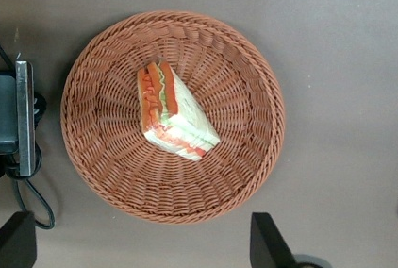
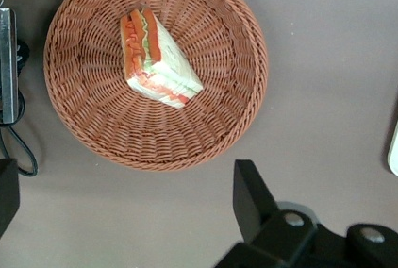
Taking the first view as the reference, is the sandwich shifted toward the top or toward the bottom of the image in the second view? toward the top
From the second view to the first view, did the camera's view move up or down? up
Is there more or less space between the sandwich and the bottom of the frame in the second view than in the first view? more
